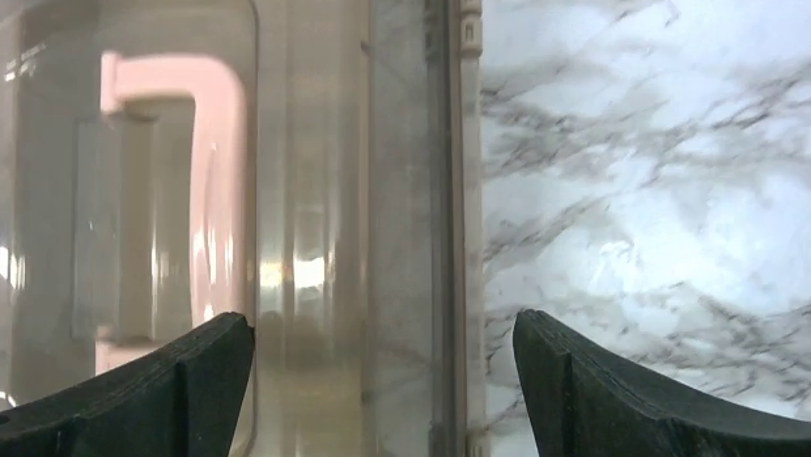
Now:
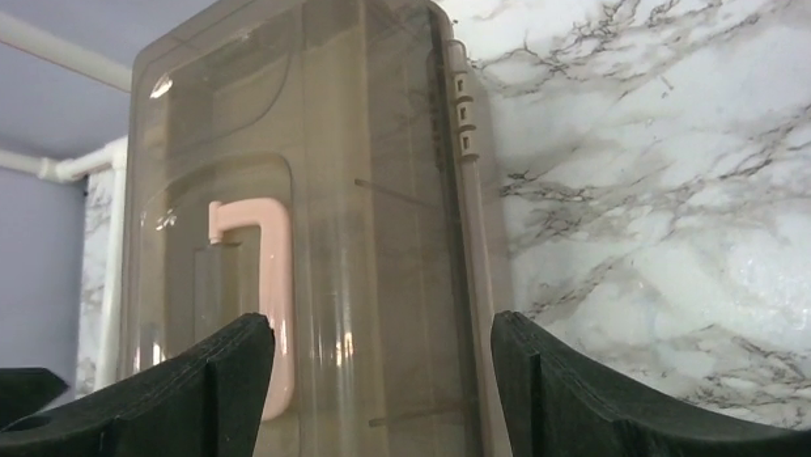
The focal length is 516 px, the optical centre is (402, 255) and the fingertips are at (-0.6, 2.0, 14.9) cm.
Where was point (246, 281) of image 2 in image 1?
[165, 177]
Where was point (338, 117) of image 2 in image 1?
out of view
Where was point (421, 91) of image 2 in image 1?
out of view
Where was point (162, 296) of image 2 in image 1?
[13, 187]
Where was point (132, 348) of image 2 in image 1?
out of view
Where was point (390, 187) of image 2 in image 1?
[392, 71]
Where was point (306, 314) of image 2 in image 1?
[271, 236]
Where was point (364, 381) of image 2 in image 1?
[345, 334]
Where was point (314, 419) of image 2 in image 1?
[274, 381]
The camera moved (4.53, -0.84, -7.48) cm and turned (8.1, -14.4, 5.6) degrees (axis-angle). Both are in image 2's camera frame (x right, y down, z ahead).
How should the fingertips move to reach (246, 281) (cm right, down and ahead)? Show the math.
Same point in image 1: (165, 177)
Lens distortion: small
Without the rotation = (165, 177) rotated by (-8.1, 14.4, -5.6) degrees = (307, 269)
Shift in x = 307 - 246 = 61 px
Pixels from centre = 307 - 402 = -95 px
Depth = (focal length × move right - pixels from centre × move ahead) / shift = (516 × 4.53 - (-95) × (-7.48)) / 61 = (2337.48 - 710.6) / 61 = 1626.88 / 61 = 26.7 cm
Right of the camera = (x - centre x) × depth / focal length = (246 - 402) × 26.7 / 516 = -8.1 cm
Down from the camera = (y - centre y) × depth / focal length = (281 - 255) × 26.7 / 516 = 1.3 cm
From the fingertips = (right, down, depth) - fingertips = (-8.1, 1.3, 26.7) - (-0.6, 2.0, 14.9) = (-7.5, -0.7, 11.8) cm
Between the fingers? no
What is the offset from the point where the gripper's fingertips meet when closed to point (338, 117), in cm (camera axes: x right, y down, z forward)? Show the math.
Same point in image 1: out of view, so can't triangulate
Depth by eye ≈ 24.8 cm
Right of the camera = (x - centre x) × depth / focal length = (338 - 402) × 24.8 / 516 = -3.1 cm
Down from the camera = (y - centre y) × depth / focal length = (117 - 255) × 24.8 / 516 = -6.6 cm
From the fingertips = (right, down, depth) - fingertips = (-3.1, -6.6, 24.8) - (-0.6, 2.0, 14.9) = (-2.5, -8.6, 9.9) cm
Between the fingers? no
